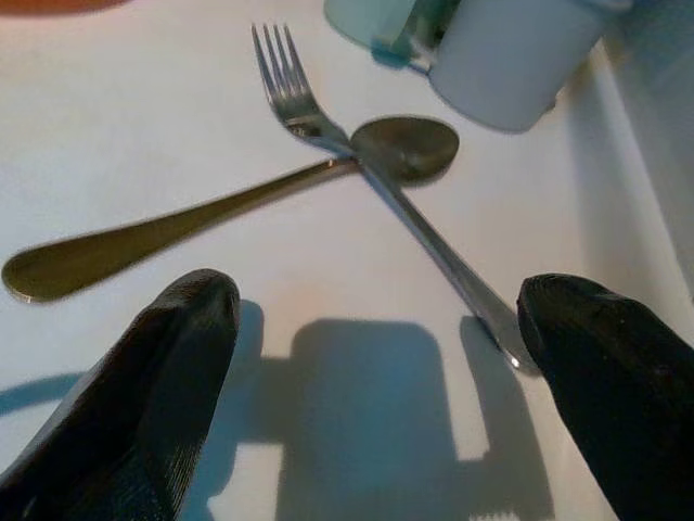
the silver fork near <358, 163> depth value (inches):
7
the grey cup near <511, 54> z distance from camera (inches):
9
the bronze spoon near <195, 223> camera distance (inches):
5
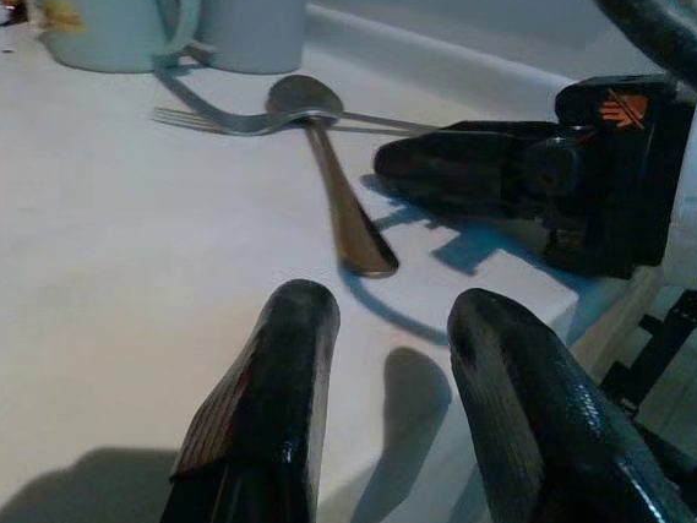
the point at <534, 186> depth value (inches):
6
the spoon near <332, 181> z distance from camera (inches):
8
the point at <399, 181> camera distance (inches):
8
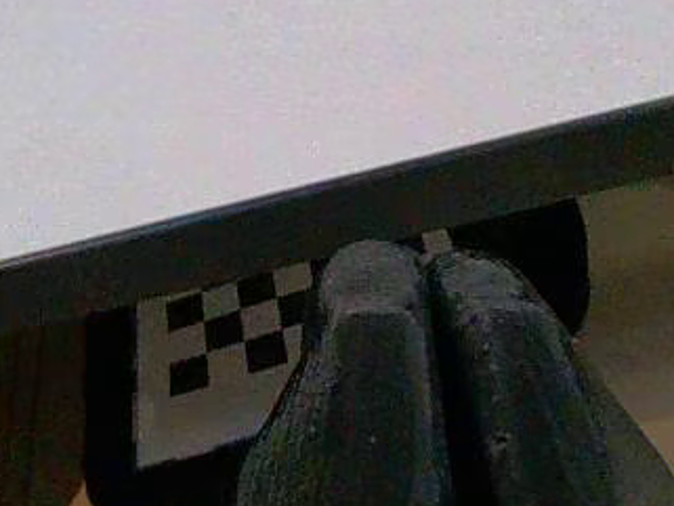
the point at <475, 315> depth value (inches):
3
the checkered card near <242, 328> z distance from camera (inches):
27
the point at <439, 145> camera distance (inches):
6
